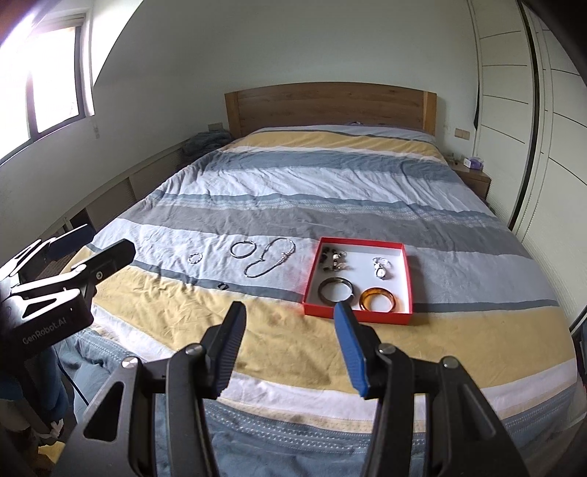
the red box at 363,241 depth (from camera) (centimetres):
52.5
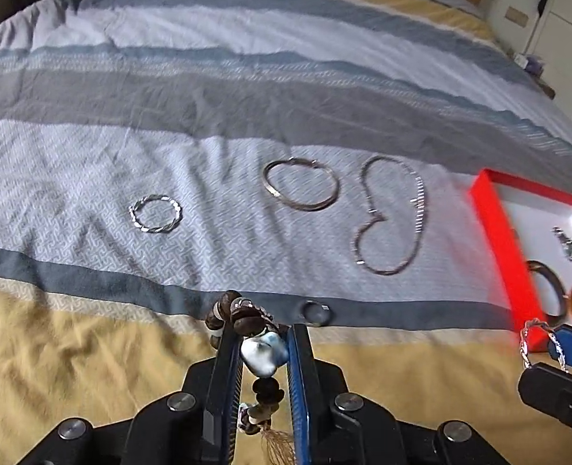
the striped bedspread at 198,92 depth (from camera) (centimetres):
41.9
